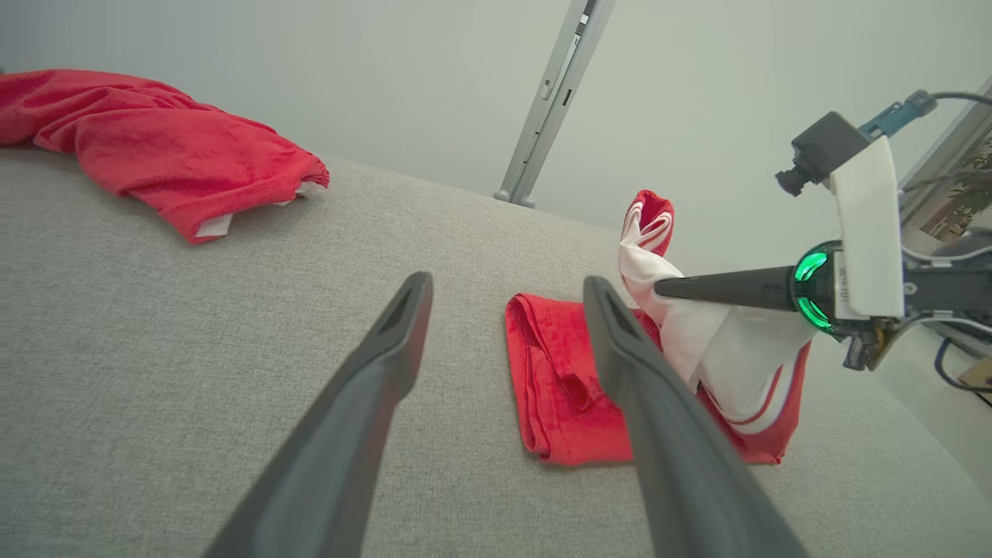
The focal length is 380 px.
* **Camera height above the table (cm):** 22
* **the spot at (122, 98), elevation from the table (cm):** 5
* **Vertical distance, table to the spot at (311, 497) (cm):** 16
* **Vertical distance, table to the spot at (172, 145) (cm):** 4
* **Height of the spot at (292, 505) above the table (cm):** 16
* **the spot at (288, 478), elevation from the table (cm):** 16
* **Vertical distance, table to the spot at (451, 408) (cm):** 0
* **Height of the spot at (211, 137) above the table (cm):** 5
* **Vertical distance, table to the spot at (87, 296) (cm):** 0
